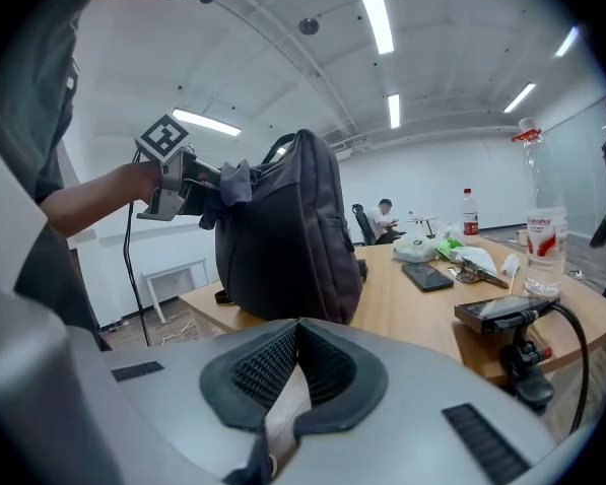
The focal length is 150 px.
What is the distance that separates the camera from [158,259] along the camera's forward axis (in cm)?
229.3

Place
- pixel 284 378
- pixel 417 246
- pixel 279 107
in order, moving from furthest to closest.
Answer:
pixel 279 107, pixel 417 246, pixel 284 378

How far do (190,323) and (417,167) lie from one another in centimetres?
577.4

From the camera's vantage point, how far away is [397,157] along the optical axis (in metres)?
3.577

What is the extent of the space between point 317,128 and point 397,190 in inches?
107.07

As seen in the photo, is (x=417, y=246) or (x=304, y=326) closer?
(x=304, y=326)

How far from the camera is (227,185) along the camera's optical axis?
216mm

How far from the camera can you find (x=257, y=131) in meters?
3.106

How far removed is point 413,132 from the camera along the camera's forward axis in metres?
3.027

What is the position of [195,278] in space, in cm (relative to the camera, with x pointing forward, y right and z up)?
(291.1, -235.7, -79.2)

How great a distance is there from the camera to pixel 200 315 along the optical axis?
0.395m

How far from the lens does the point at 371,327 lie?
0.228 m

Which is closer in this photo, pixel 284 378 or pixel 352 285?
pixel 284 378

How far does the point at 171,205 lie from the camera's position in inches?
7.50

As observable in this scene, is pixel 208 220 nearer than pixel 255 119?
Yes

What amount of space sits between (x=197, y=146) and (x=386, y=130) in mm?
4685

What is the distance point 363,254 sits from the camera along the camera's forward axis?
72.0 centimetres

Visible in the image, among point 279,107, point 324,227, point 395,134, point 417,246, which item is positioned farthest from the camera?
point 395,134

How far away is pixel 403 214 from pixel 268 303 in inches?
181.94

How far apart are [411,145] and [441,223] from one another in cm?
224.0

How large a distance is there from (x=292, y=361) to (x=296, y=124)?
4300mm

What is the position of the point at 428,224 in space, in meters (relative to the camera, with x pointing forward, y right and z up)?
(2.426, 2.356, 0.334)

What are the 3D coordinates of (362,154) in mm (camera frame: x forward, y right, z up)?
(4067, 1787, 2606)
